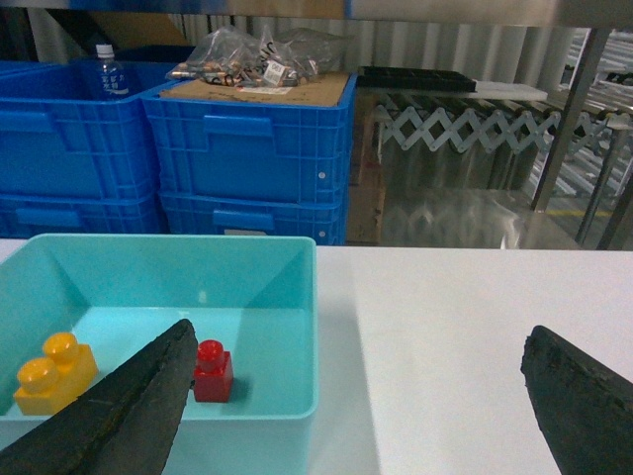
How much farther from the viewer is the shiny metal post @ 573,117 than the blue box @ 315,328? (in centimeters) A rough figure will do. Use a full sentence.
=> How much farther the shiny metal post @ 573,117 is than the blue box @ 315,328 from the camera: 90 cm.
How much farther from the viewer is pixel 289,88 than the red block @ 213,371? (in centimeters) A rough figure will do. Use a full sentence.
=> How much farther pixel 289,88 is than the red block @ 213,371 from the camera: 42 cm.
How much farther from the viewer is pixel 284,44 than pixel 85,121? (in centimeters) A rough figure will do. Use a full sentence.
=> How much farther pixel 284,44 is than pixel 85,121 from the camera: 21 cm.
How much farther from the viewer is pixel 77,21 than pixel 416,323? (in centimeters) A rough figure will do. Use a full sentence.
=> How much farther pixel 77,21 is than pixel 416,323 from the camera: 81 cm.
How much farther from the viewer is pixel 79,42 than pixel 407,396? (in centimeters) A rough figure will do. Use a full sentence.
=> How much farther pixel 79,42 is than pixel 407,396 from the camera: 93 cm.
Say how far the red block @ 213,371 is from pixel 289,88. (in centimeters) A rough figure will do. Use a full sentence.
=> A straight line from the red block @ 213,371 to pixel 289,88 would be 59 cm long.
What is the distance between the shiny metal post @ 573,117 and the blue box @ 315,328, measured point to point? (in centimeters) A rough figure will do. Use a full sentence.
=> The distance separating the shiny metal post @ 573,117 and the blue box @ 315,328 is roughly 128 cm.
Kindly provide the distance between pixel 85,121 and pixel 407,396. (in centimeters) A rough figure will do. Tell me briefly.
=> Going straight from pixel 85,121 to pixel 407,396 covers 57 cm.
